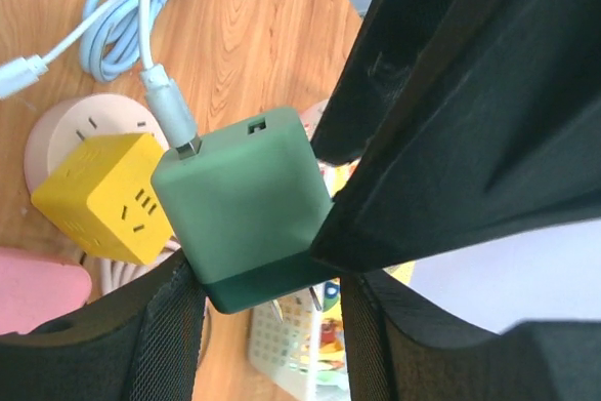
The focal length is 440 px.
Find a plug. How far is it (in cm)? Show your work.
Pixel: (243, 196)
Opposite edges: (218, 131), (281, 296)
Span in the image = √((281 − 218)² + (296 − 131)²) = 177 px
True span ≈ 4.6 cm
Distance from the camera = focal length × true span / span in the image = 440 × 4.6 / 177 = 11.4 cm
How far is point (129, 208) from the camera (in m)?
0.249
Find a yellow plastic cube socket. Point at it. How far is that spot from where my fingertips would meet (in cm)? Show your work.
Where the fingertips would meet: pixel (274, 246), depth ≈ 14.9 cm
Yellow plastic cube socket: pixel (95, 198), depth ≈ 23.1 cm
Forward = object depth − fingertip depth = 23.1 − 14.9 = 8.2 cm
Right of the fingertips ≈ -9.7 cm
Down from the fingertips ≈ -1.4 cm
Straight-line distance = √(forward² + right² + down²) = √(8.2² + (-9.7)² + (-1.4)²) = 12.8 cm
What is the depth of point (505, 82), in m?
0.065
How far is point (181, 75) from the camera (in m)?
0.400
